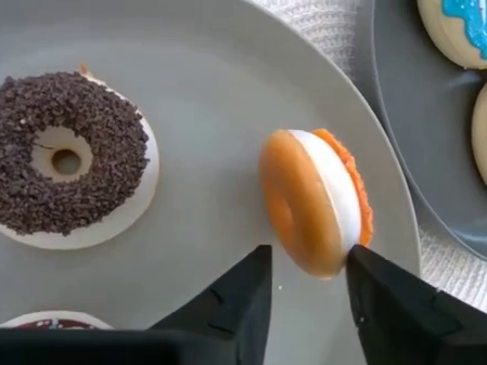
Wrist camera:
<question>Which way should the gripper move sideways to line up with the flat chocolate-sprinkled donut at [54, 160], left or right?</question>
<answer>left</answer>
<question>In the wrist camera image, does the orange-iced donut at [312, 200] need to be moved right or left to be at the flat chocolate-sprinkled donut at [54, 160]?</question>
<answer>left</answer>
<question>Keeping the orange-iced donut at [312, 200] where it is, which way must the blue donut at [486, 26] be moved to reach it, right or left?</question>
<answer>left</answer>
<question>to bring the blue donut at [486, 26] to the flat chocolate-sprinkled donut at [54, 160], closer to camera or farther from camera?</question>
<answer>closer</answer>
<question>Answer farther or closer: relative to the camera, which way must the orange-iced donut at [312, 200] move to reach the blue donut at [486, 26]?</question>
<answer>farther</answer>
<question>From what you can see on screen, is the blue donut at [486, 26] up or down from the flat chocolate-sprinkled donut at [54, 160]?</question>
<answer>up</answer>
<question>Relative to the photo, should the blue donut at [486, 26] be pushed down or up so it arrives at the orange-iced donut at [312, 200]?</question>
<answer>down</answer>
